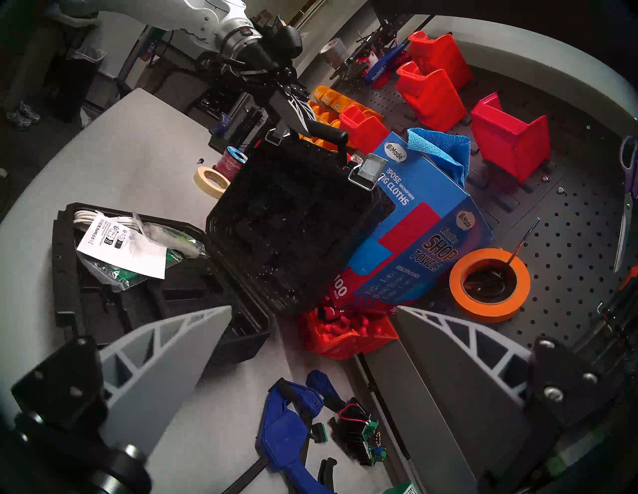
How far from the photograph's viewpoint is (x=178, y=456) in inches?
8.28

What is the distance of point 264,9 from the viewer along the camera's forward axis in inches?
131.93

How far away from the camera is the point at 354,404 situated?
0.429m

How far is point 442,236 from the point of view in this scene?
0.314m

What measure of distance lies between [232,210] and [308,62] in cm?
145.2

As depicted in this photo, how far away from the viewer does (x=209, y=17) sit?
0.314 meters

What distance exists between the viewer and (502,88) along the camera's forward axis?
45.9cm

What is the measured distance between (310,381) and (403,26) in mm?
1435

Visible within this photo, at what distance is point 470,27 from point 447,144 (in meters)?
0.829

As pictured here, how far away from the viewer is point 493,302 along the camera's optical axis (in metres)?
0.332

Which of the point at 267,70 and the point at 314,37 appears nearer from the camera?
the point at 267,70

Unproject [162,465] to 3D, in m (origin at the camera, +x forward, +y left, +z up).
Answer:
(0.191, 0.157, -0.227)

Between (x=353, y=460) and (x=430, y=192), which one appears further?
(x=353, y=460)

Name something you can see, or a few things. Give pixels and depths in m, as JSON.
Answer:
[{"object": "handle", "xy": [326, 132], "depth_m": 0.327}]

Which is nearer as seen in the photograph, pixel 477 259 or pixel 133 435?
pixel 133 435

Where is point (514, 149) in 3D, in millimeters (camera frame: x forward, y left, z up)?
(320, -304, 146)

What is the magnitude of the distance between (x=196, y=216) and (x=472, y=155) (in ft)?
2.030

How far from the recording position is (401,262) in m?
0.331
